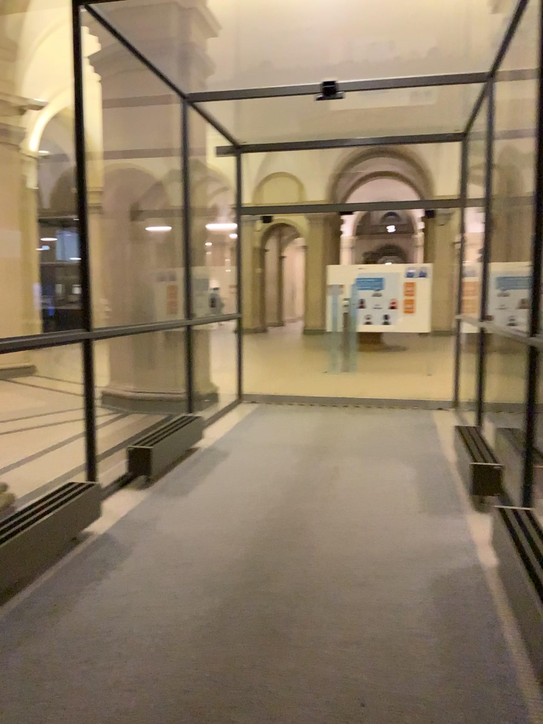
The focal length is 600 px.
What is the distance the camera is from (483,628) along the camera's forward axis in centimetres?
249

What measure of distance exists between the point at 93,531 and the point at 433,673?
2076 mm

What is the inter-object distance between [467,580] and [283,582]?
34.8 inches

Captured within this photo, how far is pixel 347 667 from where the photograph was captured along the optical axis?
2.23m

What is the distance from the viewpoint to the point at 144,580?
9.58 ft

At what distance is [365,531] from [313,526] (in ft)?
0.99

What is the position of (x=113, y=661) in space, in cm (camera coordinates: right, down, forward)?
(-59, 116, 228)

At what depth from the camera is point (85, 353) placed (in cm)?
382

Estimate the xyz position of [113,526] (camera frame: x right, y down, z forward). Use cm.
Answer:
(-93, 102, 358)

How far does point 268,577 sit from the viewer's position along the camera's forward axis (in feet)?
9.66

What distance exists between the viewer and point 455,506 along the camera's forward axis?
385 centimetres

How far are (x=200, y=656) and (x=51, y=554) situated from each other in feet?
3.71

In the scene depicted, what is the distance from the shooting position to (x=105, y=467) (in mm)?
4637

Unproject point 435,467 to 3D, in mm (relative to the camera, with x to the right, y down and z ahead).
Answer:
(1281, 874, 4680)

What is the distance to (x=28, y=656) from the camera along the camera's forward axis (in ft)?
7.54

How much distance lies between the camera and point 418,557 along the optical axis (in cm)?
316
